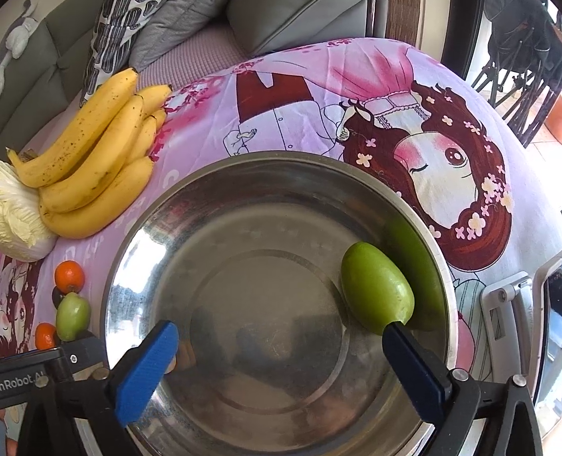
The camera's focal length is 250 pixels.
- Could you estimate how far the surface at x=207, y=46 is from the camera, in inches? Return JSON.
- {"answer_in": 13.8}
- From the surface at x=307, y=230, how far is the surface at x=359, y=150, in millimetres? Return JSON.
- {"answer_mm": 81}
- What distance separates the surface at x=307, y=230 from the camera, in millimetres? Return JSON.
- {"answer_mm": 172}
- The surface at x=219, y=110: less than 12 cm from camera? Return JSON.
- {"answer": false}
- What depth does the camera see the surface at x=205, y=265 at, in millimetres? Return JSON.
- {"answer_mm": 177}
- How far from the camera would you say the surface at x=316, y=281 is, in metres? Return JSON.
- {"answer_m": 0.158}
